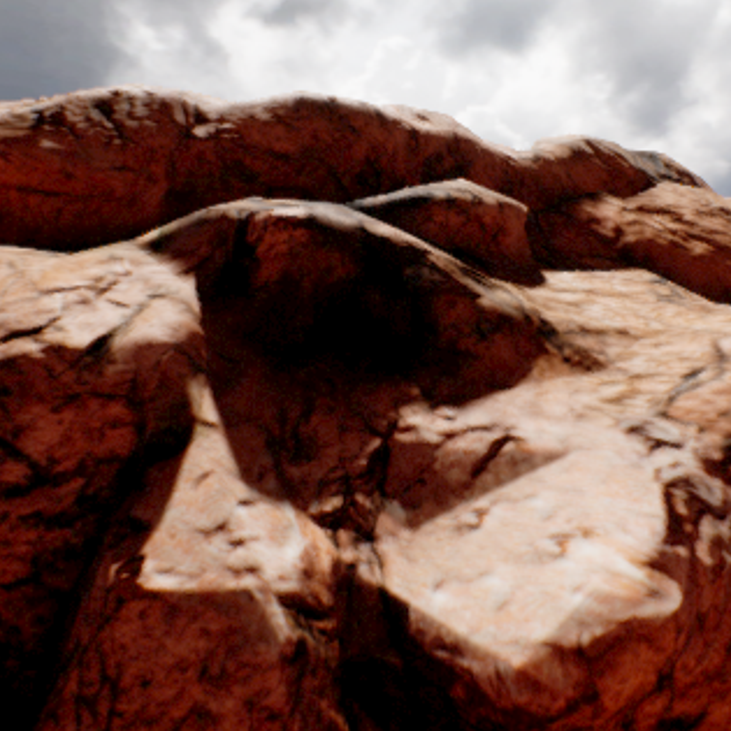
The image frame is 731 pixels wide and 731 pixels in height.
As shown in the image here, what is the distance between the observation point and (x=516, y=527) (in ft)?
47.7

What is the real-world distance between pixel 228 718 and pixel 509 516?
19.4 ft

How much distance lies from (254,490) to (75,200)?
44.1ft

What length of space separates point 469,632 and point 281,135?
57.2 ft

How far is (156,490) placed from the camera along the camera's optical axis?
49.5 feet

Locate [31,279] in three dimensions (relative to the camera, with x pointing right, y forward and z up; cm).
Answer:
(-780, 1816, 216)

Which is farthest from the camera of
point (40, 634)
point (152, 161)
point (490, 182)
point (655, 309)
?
point (490, 182)

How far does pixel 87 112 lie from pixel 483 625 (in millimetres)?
20456

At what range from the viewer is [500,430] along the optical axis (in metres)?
16.7

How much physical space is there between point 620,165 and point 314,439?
21.5 metres

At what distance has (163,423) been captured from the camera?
52.2 ft

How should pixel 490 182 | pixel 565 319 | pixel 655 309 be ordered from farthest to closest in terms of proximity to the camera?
1. pixel 490 182
2. pixel 655 309
3. pixel 565 319

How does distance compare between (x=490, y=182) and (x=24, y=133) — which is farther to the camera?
(x=490, y=182)

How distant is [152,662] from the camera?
12.9 meters

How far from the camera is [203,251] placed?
2047cm

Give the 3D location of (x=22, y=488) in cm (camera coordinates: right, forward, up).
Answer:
(-639, 1524, -215)

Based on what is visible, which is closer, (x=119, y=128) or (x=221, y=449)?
(x=221, y=449)

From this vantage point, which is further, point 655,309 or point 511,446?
point 655,309

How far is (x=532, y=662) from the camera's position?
11.8 meters

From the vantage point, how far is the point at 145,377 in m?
16.0

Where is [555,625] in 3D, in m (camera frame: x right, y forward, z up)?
(3.00, 12.12, -3.91)

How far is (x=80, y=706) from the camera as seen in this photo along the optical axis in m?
13.3

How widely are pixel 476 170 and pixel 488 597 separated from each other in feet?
59.5
